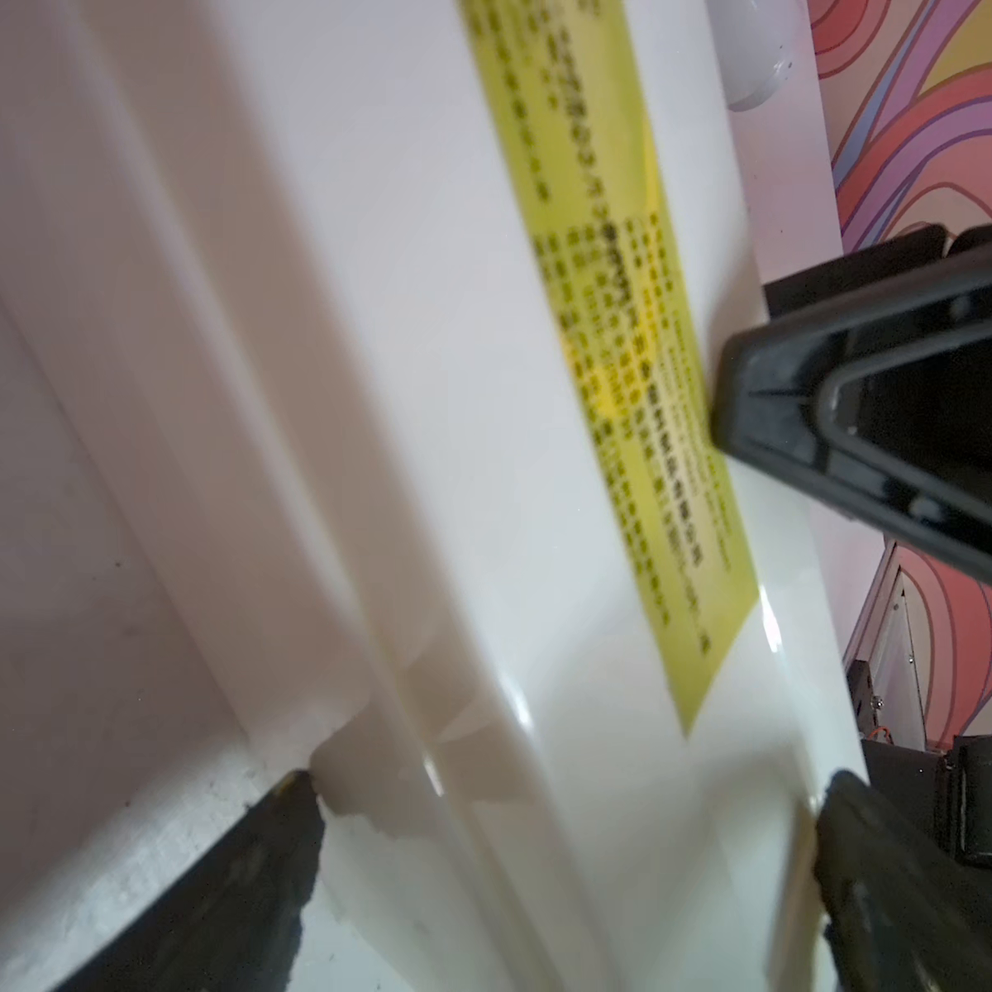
In the wrist view, the vertical jog that puts the tool tip in line with the yellow label is 0.099 m up.
Only counting the approach direction, the yellow label is forward of the fingertip plane by 0.008 m.
